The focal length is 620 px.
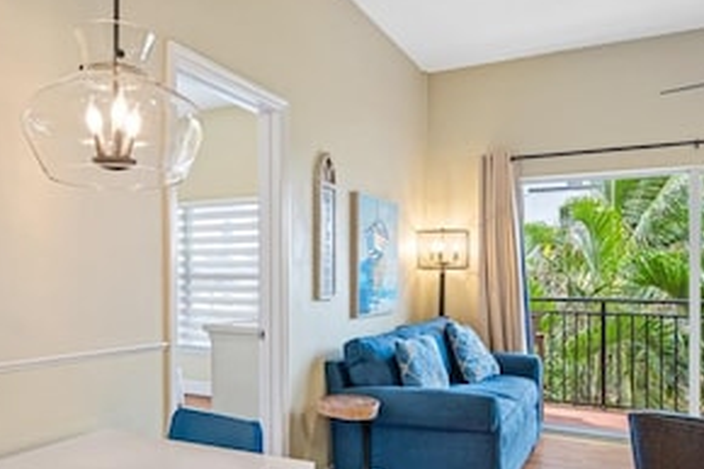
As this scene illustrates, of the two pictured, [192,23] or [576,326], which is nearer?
[192,23]

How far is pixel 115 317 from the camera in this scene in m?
2.16

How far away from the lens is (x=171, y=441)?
191 centimetres

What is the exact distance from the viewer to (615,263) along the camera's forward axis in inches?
218

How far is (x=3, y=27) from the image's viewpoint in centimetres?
178

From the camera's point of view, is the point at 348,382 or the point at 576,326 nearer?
the point at 348,382

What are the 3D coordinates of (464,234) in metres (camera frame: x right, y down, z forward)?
(0.86, 0.02, 5.31)

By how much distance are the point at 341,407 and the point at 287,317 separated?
0.56 meters

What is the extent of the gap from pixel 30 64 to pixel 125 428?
4.27ft

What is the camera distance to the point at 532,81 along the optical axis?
543 centimetres

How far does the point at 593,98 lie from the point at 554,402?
2.63m

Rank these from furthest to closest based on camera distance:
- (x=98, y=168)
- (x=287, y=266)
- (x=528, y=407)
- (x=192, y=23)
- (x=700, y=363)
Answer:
(x=700, y=363)
(x=528, y=407)
(x=287, y=266)
(x=192, y=23)
(x=98, y=168)

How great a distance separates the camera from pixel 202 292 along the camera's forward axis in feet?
18.7

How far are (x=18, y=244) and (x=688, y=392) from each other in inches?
193

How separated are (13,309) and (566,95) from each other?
4.63 metres

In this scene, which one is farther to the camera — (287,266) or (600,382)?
(600,382)

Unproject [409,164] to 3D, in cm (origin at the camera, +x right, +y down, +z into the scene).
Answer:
(41, -55, 525)

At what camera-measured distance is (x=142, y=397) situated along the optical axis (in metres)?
2.27

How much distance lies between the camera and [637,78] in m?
5.15

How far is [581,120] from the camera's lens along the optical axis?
5.28 meters

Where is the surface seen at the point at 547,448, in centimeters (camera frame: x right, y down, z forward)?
(138, 159, 480)

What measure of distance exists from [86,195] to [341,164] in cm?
213

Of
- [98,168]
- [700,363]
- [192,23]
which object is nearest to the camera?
[98,168]
